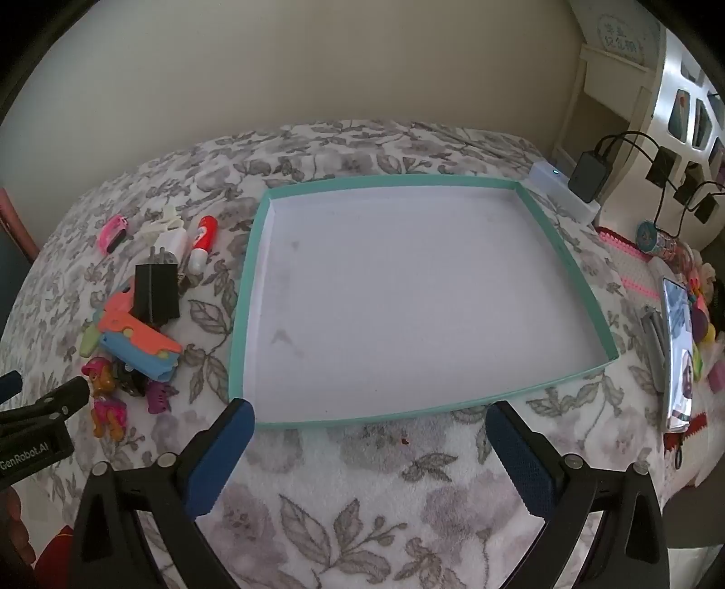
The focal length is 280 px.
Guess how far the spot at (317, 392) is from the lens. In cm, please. 18.3 centimeters
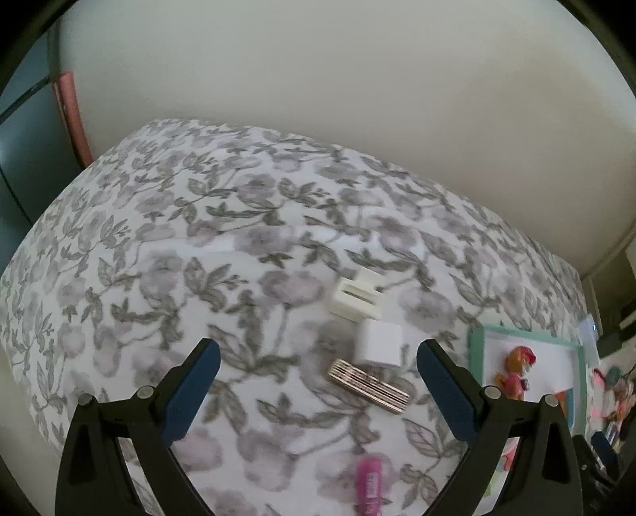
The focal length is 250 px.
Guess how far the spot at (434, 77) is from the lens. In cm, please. 28.8 centimeters
